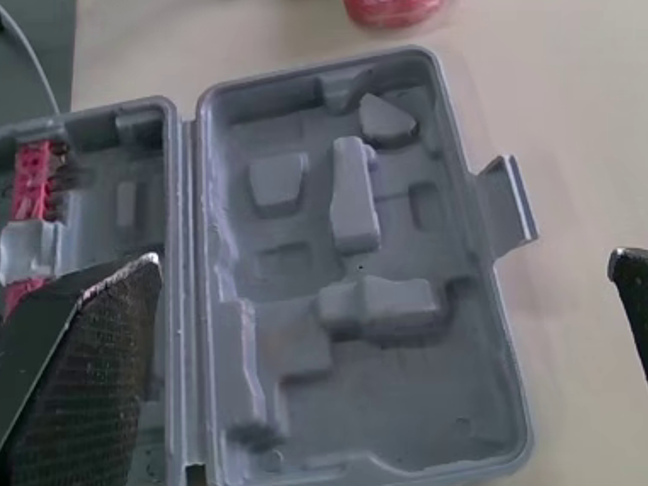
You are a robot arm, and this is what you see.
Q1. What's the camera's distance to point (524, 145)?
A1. 30.8 centimeters

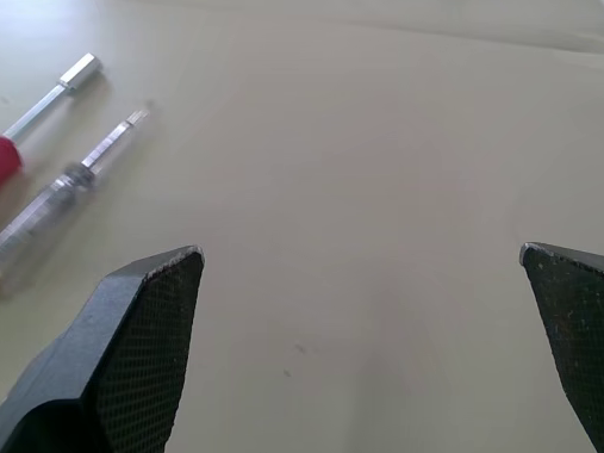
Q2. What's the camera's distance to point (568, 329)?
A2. 8.2 centimeters

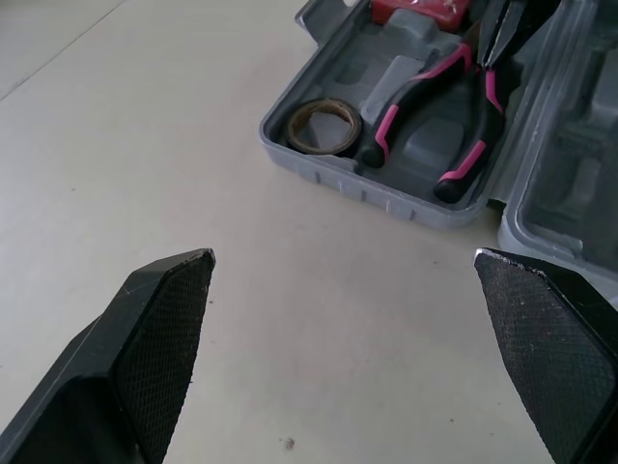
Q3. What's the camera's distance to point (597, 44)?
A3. 21.5 centimeters

